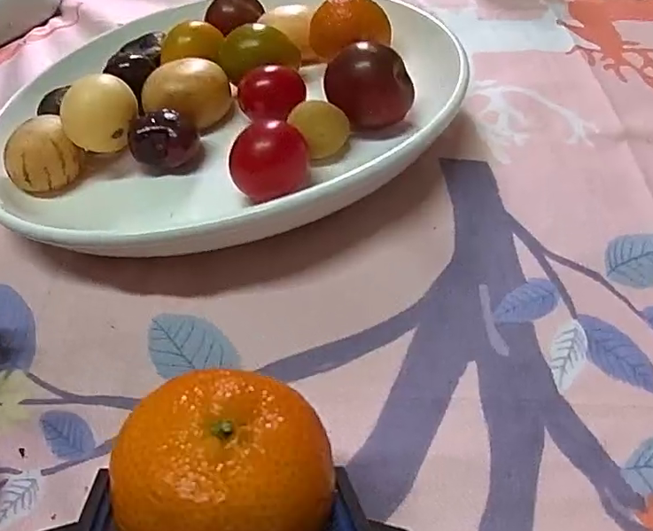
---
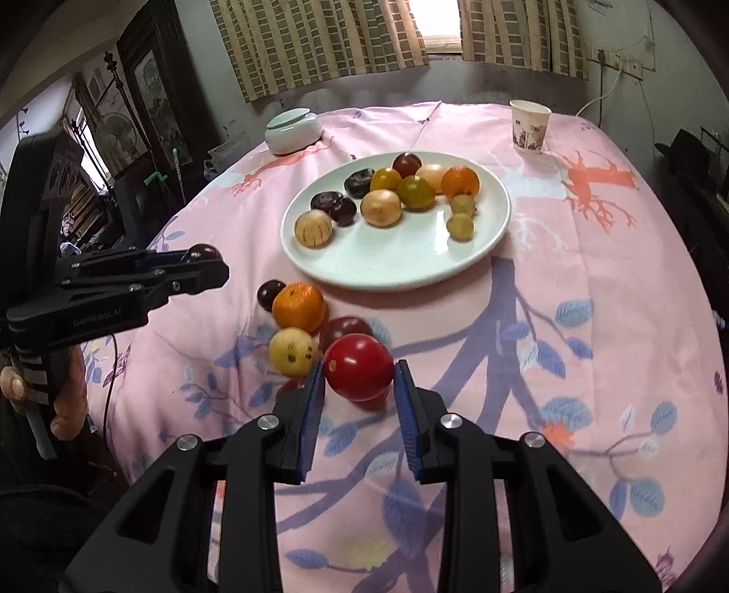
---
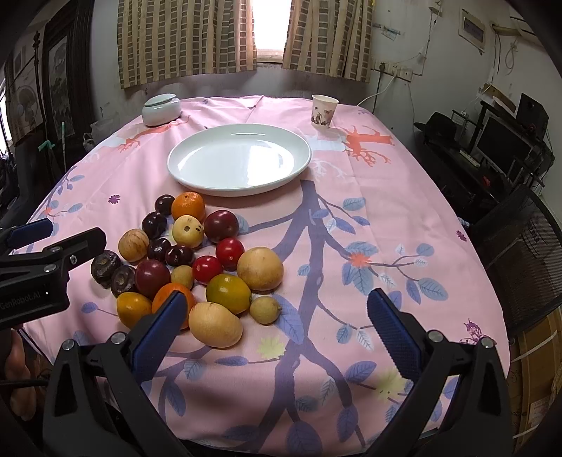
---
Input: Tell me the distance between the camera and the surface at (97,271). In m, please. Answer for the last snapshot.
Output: Around 0.187 metres.
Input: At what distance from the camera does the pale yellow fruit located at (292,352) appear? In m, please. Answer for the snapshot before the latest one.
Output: Depth: 0.200 metres.
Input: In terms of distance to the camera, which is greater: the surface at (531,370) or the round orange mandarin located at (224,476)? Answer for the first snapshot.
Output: The surface at (531,370) is more distant.
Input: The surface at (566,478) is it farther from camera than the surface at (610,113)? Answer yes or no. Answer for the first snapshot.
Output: no
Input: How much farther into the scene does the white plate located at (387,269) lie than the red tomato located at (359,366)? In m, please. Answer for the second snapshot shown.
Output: Depth difference is 0.151 metres.
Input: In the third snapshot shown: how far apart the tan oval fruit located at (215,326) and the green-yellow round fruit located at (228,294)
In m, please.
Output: approx 0.035 metres
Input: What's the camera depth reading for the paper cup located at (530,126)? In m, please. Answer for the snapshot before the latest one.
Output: It's roughly 0.321 metres from the lens.
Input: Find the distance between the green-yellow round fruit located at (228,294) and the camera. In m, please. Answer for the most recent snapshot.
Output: The depth is 0.180 metres.
